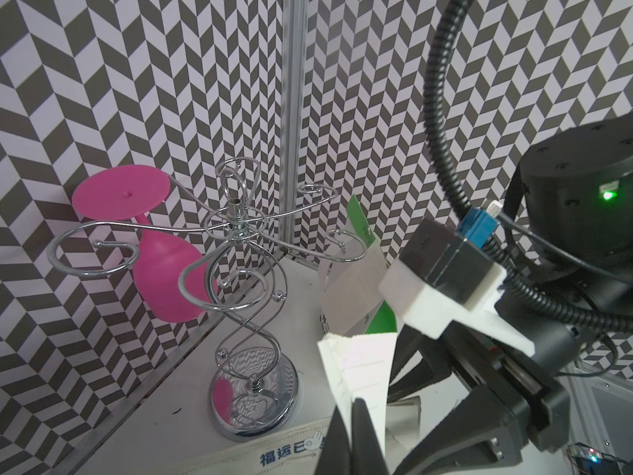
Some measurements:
measured depth of the point at (108, 381) ... 39.7cm
the point at (34, 34) depth (from camera) ... 24.2cm
d_depth(the point at (276, 142), the point at (557, 123)) ... 17.6cm
the point at (533, 388) depth estimate ... 12.6cm
camera depth of the point at (483, 442) ... 14.4cm
the point at (339, 54) distance to camera ... 50.4cm
